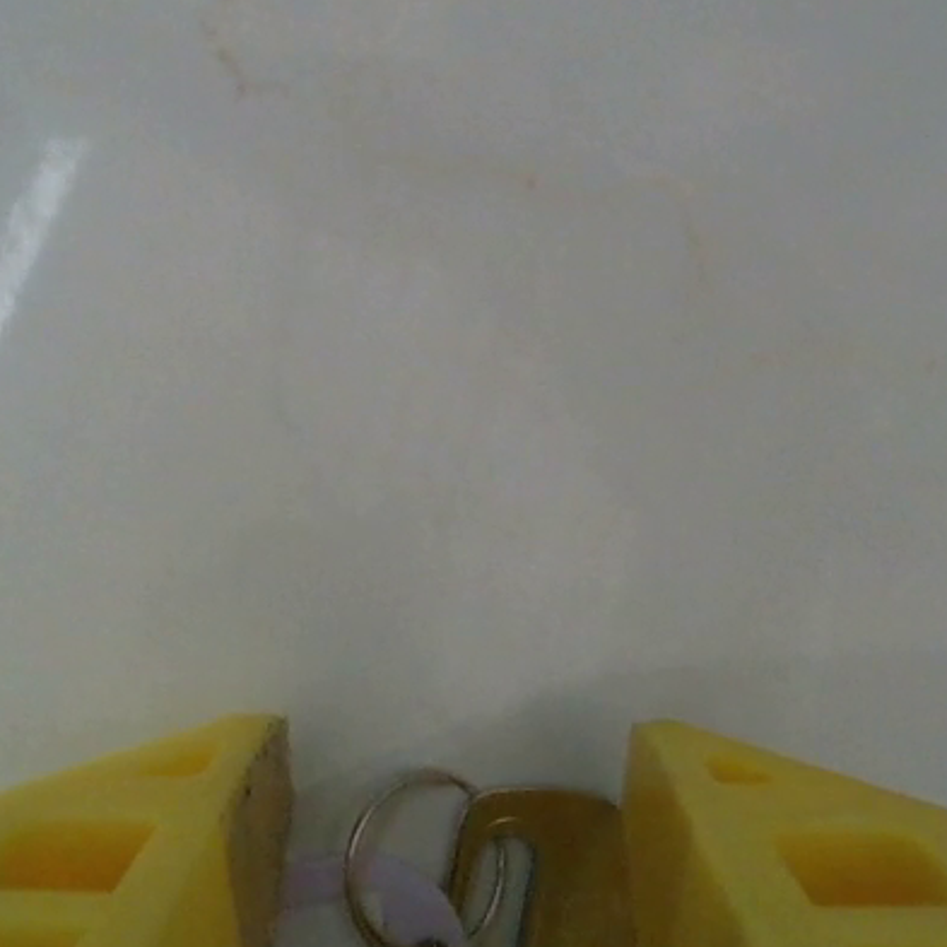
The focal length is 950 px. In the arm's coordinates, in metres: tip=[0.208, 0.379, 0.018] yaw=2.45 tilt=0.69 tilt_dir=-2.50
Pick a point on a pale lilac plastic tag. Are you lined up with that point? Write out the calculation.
Pale lilac plastic tag: pixel (413, 907)
Where the gripper would land if lowered vertically: (447, 755)
Error right in the image ≈ -0.004 m
Error up in the image ≈ -0.015 m
Image right, in the arm's axes = (cos(yaw), sin(yaw)) = (cos(2.45), sin(2.45)) = (-0.770, 0.638)
Image up, in the arm's axes = (-sin(yaw), cos(yaw)) = (-0.638, -0.770)
Move = error right * image right + error up * image up = -0.004 * (-0.770, 0.638) + (-0.015) * (-0.638, -0.770) = (0.013, 0.009) m
Target = tip + move = (0.208, 0.379) + (0.013, 0.009) = (0.221, 0.388) m
Length of the move = sqrt(0.013^2 + 0.009^2) = 0.016 m
Lined up (within 0.02 m)? 0.016 < 0.02, so yes
